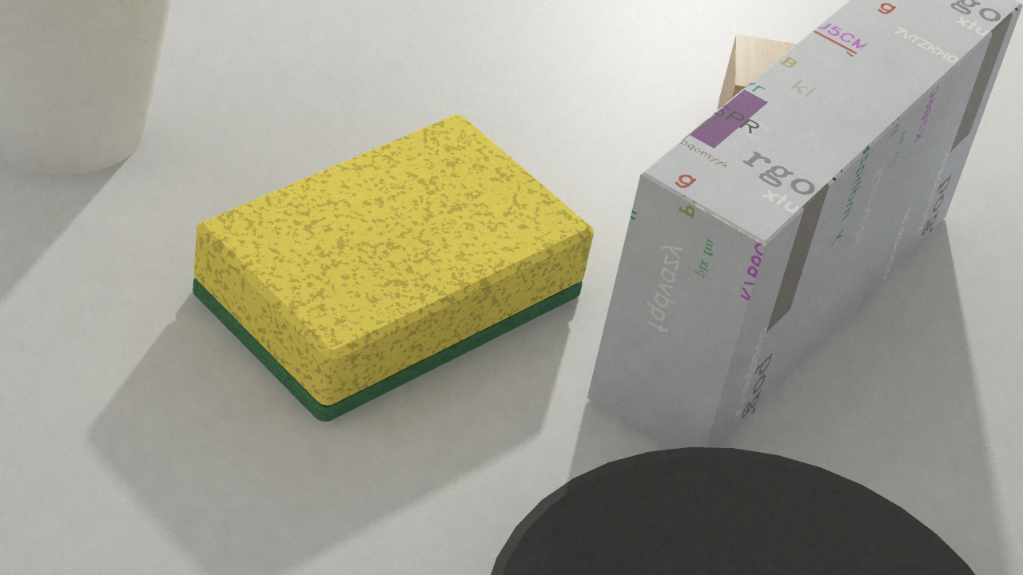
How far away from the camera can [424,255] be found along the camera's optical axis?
2.239ft

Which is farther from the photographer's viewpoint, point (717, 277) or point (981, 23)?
point (981, 23)

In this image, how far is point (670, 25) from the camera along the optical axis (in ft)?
2.75

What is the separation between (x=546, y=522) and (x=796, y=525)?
2.97 inches

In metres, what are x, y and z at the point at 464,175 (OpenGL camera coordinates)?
(-0.015, 0.035, -0.712)

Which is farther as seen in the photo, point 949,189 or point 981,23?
point 949,189

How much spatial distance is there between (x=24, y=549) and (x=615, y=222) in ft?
0.77

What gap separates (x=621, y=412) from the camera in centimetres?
68.2

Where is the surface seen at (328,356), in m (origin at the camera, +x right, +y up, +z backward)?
(-0.052, -0.020, -0.648)

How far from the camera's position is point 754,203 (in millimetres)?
624

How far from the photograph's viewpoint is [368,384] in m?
0.67

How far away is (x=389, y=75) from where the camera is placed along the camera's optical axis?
79.1 cm

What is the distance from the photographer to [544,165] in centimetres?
76.7

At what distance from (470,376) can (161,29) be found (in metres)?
0.15

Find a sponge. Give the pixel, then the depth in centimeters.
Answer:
(389,264), 67.7 centimeters

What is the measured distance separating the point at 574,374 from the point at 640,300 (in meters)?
0.05

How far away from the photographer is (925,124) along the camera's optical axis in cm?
69.1

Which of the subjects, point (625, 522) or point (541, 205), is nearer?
point (625, 522)
